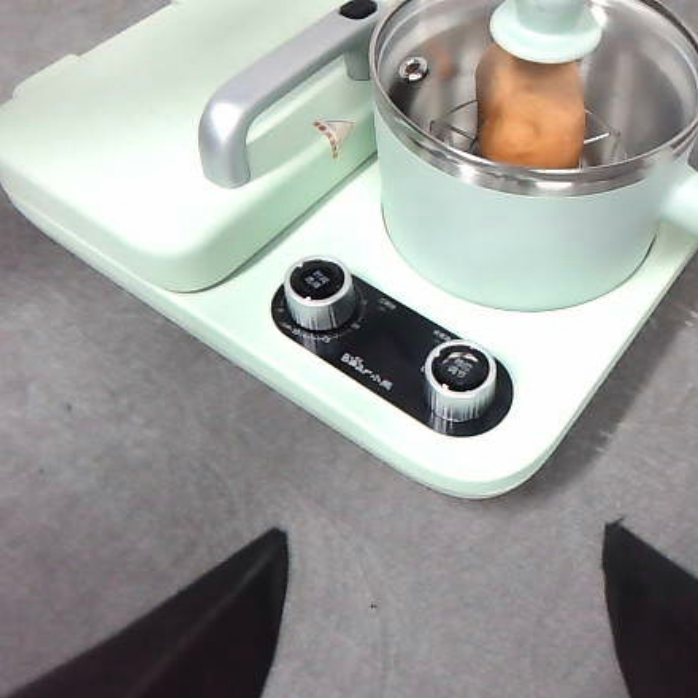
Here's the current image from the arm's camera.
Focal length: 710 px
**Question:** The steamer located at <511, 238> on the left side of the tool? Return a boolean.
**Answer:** false

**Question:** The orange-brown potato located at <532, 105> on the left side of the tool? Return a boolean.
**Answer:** false

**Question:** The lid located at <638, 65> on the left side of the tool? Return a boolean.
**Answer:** false

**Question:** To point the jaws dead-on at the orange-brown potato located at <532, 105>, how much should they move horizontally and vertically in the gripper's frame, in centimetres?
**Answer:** right: 4.0 and up: 7.0

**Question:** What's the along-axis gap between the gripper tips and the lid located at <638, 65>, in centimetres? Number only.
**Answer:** 29.0

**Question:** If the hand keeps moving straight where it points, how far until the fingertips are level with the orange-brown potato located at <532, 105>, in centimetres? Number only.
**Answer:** 24.9

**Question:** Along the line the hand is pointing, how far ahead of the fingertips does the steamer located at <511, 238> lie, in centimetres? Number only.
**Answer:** 22.0

